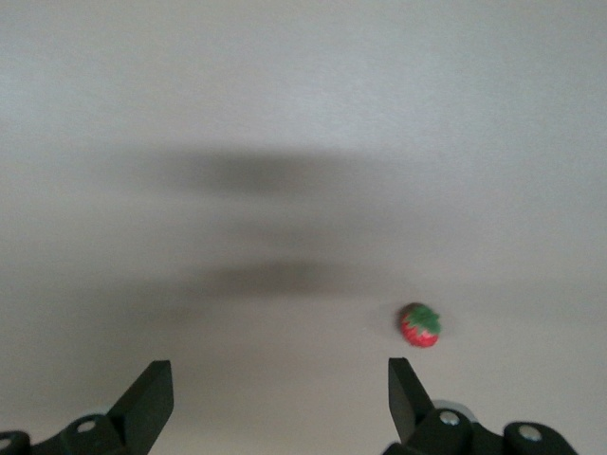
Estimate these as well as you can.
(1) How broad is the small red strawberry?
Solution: Around 1.2 inches, I'd say.
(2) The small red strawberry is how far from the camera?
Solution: It's about 11.4 inches away.
